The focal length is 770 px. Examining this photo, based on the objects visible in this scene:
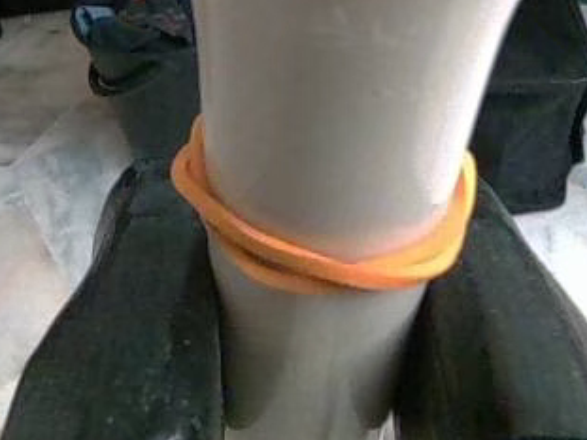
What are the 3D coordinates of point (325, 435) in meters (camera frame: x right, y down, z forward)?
(0.003, 0.024, 0.089)

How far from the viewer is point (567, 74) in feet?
2.96

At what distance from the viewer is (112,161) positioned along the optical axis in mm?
1224

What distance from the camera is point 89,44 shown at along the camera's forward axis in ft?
3.30

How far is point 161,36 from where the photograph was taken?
3.245 ft

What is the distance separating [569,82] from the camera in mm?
900

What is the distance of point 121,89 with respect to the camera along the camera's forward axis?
102.3 cm

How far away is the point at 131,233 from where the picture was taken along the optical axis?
0.07m

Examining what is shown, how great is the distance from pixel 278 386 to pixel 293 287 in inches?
0.41

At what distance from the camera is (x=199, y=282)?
66 millimetres

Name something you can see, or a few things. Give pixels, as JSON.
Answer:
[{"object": "beige broom handle", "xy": [335, 68]}, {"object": "orange rubber band", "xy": [327, 267]}]

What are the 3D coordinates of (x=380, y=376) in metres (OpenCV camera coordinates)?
(0.009, 0.016, 0.082)

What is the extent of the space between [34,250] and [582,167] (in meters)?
0.80
